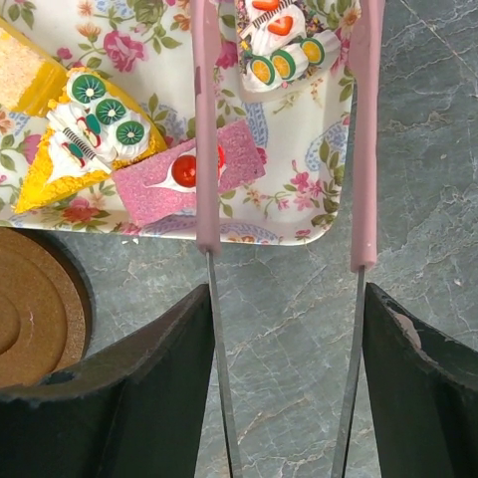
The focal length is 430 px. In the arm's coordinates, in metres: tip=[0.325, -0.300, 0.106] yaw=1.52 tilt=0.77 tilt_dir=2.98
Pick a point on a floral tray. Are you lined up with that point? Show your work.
Floral tray: pixel (281, 214)
Where the gripper would land if lowered straight down: (270, 253)
Gap right in the image ≈ 0.006 m
Gap up in the image ≈ 0.022 m
Image right, in the arm's axes = (cos(yaw), sin(yaw)) = (cos(1.52), sin(1.52)) = (0.051, 0.999)
Image up, in the arm's axes = (-sin(yaw), cos(yaw)) = (-0.999, 0.051)
Move = gap right × image right + gap up × image up = 0.006 × (0.051, 0.999) + 0.022 × (-0.999, 0.051) = (-0.022, 0.007) m
Goal = tip + move = (0.325, -0.300) + (-0.022, 0.007) = (0.303, -0.293) m
Distance to move = √((-0.022)² + 0.007²) = 0.023 m
Lined up (within 0.02 m)? 0.023 ≥ 0.02, so no
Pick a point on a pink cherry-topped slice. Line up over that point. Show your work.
Pink cherry-topped slice: pixel (162, 184)
Where the gripper would land if lowered straight down: (270, 253)
Gap right in the image ≈ -0.049 m
Gap up in the image ≈ 0.039 m
Image right, in the arm's axes = (cos(yaw), sin(yaw)) = (cos(1.52), sin(1.52)) = (0.051, 0.999)
Image up, in the arm's axes = (-sin(yaw), cos(yaw)) = (-0.999, 0.051)
Move = gap right × image right + gap up × image up = -0.049 × (0.051, 0.999) + 0.039 × (-0.999, 0.051) = (-0.041, -0.047) m
Goal = tip + move = (0.325, -0.300) + (-0.041, -0.047) = (0.284, -0.347) m
Distance to move = √((-0.041)² + (-0.047)²) = 0.062 m
Lined up before the move (within 0.02 m)? 0.062 ≥ 0.02, so no
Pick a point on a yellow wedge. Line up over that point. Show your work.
Yellow wedge: pixel (89, 129)
Where the gripper would land if lowered straight down: (270, 253)
Gap right in the image ≈ -0.077 m
Gap up in the image ≈ 0.061 m
Image right, in the arm's axes = (cos(yaw), sin(yaw)) = (cos(1.52), sin(1.52)) = (0.051, 0.999)
Image up, in the arm's axes = (-sin(yaw), cos(yaw)) = (-0.999, 0.051)
Move = gap right × image right + gap up × image up = -0.077 × (0.051, 0.999) + 0.061 × (-0.999, 0.051) = (-0.065, -0.074) m
Goal = tip + move = (0.325, -0.300) + (-0.065, -0.074) = (0.260, -0.374) m
Distance to move = √((-0.065)² + (-0.074)²) = 0.098 m
Lined up before the move (within 0.02 m)? 0.098 ≥ 0.02, so no
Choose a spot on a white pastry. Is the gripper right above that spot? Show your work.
White pastry: pixel (281, 41)
Where the gripper would land if lowered straight down: (270, 253)
Gap right in the image ≈ 0.004 m
Gap up in the image ≈ 0.099 m
Image right, in the arm's axes = (cos(yaw), sin(yaw)) = (cos(1.52), sin(1.52)) = (0.051, 0.999)
Image up, in the arm's axes = (-sin(yaw), cos(yaw)) = (-0.999, 0.051)
Move = gap right × image right + gap up × image up = 0.004 × (0.051, 0.999) + 0.099 × (-0.999, 0.051) = (-0.099, 0.009) m
Goal = tip + move = (0.325, -0.300) + (-0.099, 0.009) = (0.226, -0.291) m
Distance to move = √((-0.099)² + 0.009²) = 0.099 m
Lined up (within 0.02 m)? 0.099 ≥ 0.02, so no
